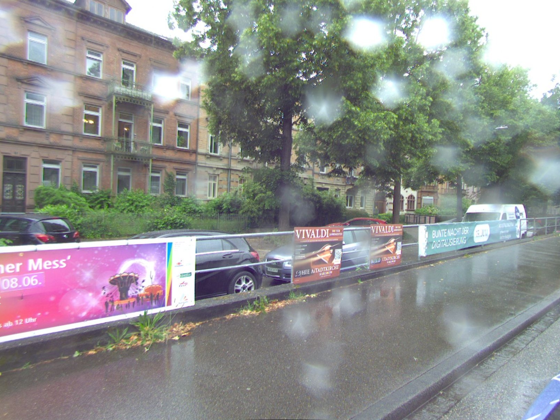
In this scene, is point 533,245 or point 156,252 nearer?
point 156,252

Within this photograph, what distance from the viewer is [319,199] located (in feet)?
88.6

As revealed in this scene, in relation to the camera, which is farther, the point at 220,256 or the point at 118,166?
the point at 118,166

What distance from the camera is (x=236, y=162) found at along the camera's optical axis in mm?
29942

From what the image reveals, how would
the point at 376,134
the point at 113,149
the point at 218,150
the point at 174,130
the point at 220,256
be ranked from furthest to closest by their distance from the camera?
the point at 218,150 → the point at 174,130 → the point at 113,149 → the point at 376,134 → the point at 220,256

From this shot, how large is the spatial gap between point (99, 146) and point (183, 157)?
19.3 feet

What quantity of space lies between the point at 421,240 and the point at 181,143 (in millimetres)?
22674

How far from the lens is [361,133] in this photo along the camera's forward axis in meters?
11.7

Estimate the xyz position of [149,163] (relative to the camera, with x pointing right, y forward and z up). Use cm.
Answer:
(-889, 2378, 306)

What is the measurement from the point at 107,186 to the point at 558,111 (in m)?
34.6

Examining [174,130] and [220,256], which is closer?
[220,256]

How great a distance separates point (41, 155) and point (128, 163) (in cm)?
498

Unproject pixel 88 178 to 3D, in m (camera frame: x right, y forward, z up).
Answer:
(-12.81, 23.37, 2.02)

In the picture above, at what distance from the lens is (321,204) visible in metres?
27.3

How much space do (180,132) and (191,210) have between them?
858cm

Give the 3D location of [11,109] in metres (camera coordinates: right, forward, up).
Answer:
(-15.16, 19.80, 5.45)

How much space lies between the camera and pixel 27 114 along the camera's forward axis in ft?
68.5

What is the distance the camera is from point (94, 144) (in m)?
22.7

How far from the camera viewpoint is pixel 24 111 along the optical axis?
20321mm

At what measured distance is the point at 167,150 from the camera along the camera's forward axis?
25969mm

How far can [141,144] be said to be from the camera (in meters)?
24.6

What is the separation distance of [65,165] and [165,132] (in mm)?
6975

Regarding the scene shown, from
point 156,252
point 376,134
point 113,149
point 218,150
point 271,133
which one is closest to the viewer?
point 156,252
